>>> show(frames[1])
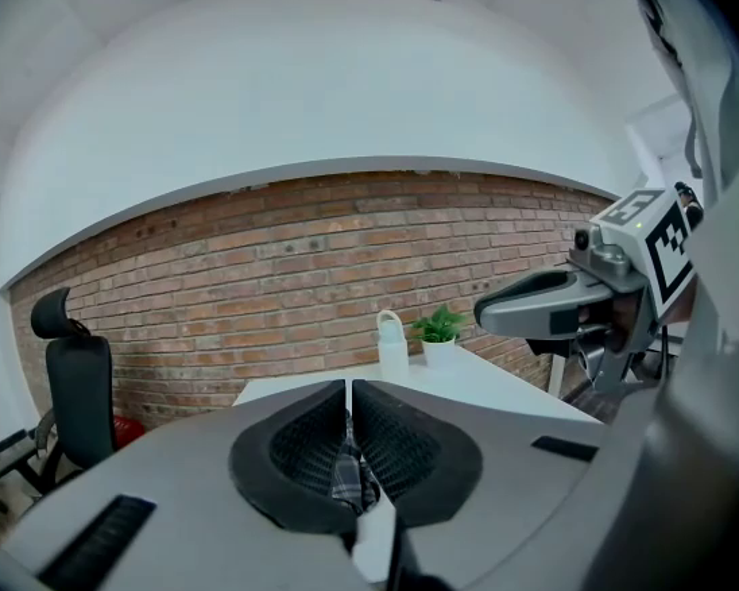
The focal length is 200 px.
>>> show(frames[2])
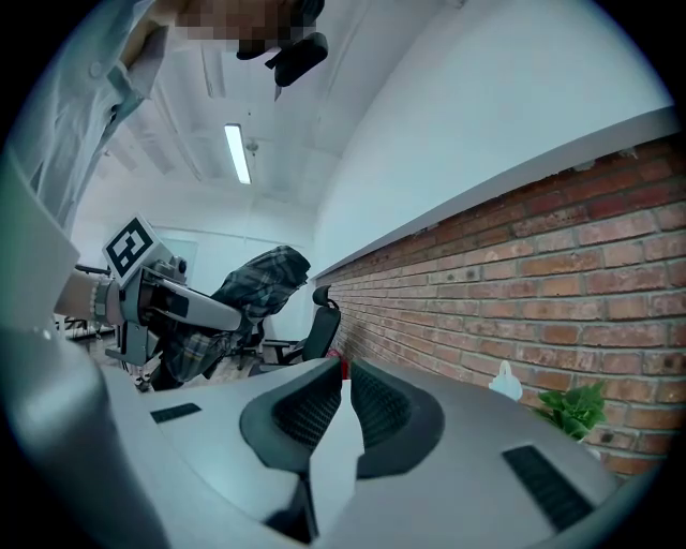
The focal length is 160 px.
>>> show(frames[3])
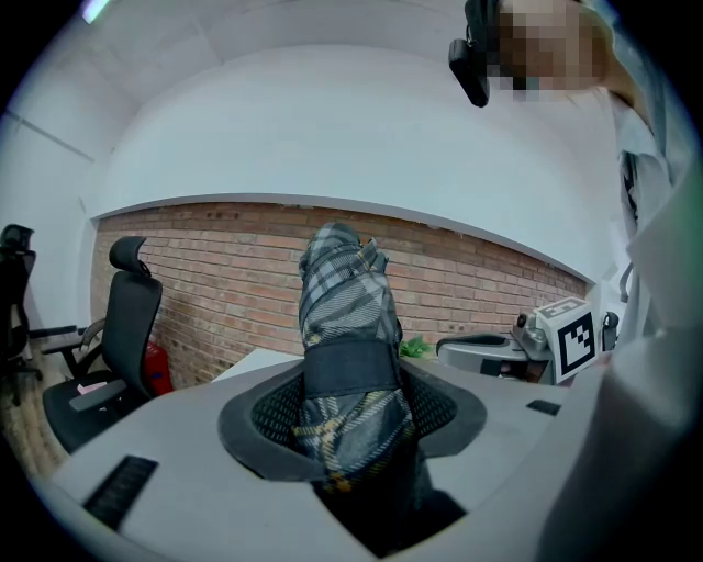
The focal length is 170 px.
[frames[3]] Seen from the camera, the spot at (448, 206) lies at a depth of 61.5 centimeters.
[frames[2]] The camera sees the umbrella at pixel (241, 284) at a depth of 17.6 centimeters.
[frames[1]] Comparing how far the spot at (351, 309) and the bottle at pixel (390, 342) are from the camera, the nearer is the bottle at pixel (390, 342).
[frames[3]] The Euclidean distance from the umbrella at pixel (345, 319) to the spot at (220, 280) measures 93.3 centimeters.
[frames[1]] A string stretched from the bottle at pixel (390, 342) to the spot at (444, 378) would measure 20.7 centimeters.
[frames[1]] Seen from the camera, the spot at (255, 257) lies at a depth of 64.2 centimeters.
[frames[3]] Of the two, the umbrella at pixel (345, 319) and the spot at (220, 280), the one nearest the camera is the umbrella at pixel (345, 319).
